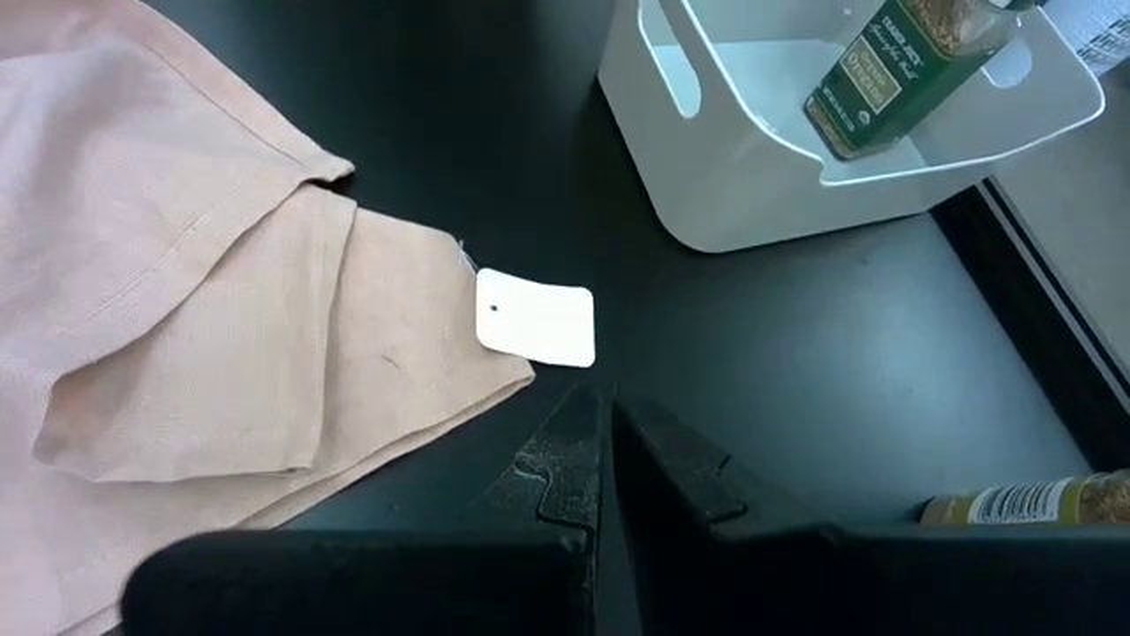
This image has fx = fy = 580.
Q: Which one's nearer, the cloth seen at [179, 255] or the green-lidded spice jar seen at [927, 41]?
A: The cloth is nearer.
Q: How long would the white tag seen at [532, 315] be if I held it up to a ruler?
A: around 4.7 cm
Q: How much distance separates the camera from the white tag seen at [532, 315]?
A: Estimated at 22.5 cm.
